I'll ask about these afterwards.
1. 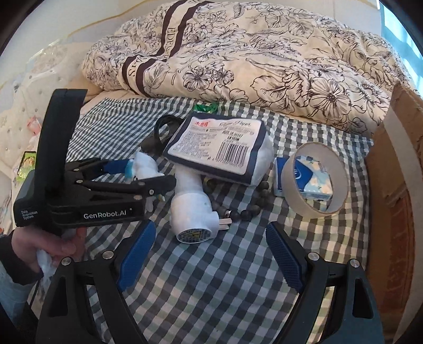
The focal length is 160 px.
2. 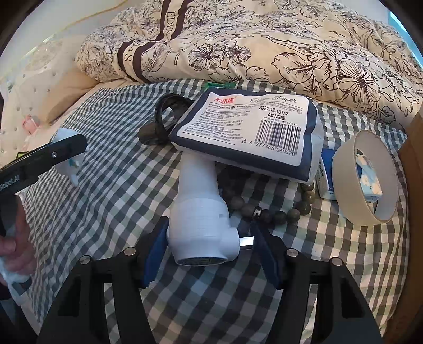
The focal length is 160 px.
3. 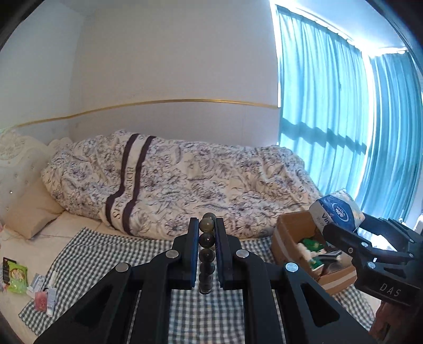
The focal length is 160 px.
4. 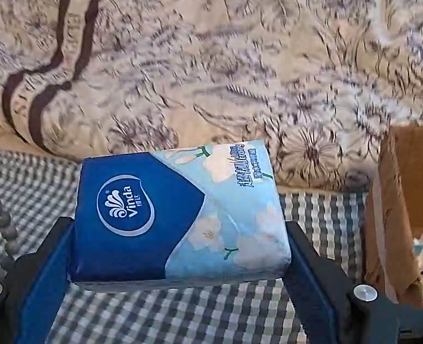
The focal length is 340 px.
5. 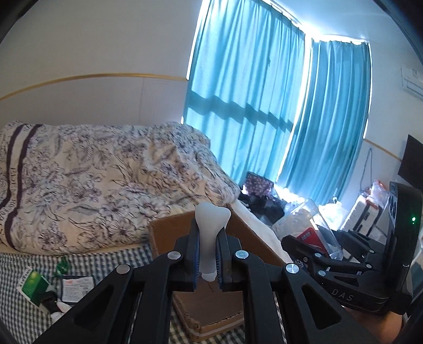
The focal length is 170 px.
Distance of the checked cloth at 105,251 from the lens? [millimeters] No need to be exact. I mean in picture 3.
485
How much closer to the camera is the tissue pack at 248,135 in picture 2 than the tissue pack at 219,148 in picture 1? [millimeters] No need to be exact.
60
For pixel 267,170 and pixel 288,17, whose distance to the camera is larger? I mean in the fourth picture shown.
pixel 288,17
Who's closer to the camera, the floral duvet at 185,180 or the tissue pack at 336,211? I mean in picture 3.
tissue pack
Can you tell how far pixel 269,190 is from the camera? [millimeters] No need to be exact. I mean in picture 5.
1987
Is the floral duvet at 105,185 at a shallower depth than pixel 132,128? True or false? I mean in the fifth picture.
true
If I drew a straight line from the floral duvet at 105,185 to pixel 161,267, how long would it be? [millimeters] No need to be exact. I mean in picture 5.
586
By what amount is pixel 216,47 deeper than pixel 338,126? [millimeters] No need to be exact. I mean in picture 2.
68
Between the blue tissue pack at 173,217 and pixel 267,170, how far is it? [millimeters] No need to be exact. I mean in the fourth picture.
38
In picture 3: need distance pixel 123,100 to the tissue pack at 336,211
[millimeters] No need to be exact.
1530
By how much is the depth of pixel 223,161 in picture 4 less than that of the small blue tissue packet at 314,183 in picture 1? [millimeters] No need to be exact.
39
